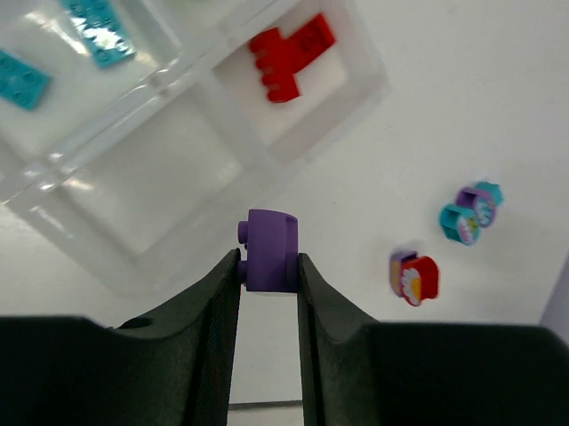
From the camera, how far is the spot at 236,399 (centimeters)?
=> The distance from the camera to the spot at 236,399 is 43.8 cm.
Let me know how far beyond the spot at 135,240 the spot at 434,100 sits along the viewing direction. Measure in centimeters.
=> The camera's distance to the spot at 434,100 is greater than its distance to the spot at 135,240 by 11.3 cm.
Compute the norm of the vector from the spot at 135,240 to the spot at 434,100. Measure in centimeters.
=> Going straight from the spot at 135,240 to the spot at 434,100 covers 39.5 cm.
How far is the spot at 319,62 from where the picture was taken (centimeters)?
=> From the viewpoint of this photo, the spot at 319,62 is 36.6 cm away.
